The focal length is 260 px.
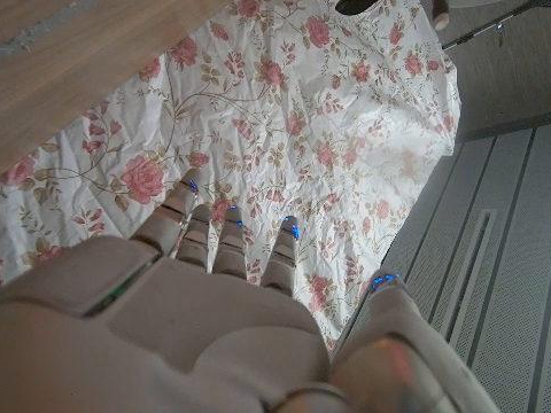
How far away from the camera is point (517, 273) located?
4.157 ft

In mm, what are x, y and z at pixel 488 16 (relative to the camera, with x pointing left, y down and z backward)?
(-1203, -996, -1579)

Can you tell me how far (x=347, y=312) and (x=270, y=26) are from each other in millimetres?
758

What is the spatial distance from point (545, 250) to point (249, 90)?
1.54 meters

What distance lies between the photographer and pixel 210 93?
1.841 ft

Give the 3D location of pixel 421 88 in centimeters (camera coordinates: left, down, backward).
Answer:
(-53.1, -39.6, -99.0)

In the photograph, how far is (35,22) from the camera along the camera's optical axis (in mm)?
203

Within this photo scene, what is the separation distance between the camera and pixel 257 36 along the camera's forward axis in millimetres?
626

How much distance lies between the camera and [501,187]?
1626mm

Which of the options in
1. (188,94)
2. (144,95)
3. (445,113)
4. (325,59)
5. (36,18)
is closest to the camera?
(36,18)

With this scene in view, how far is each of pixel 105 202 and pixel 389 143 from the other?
2.719 feet

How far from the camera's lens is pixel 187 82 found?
54.0 cm

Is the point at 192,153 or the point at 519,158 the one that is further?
the point at 519,158

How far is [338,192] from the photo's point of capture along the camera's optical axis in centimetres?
74.3

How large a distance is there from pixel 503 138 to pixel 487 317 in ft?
4.18

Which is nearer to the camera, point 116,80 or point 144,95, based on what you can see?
point 116,80

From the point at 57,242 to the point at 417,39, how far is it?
1208 millimetres

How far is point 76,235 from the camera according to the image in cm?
42.5

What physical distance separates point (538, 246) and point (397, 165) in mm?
961

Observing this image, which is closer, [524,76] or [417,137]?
[417,137]

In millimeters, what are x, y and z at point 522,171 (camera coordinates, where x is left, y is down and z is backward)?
(-1456, -188, -1626)

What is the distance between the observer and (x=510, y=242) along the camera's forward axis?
1381mm

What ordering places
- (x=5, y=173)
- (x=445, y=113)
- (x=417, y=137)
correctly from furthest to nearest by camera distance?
(x=445, y=113), (x=417, y=137), (x=5, y=173)
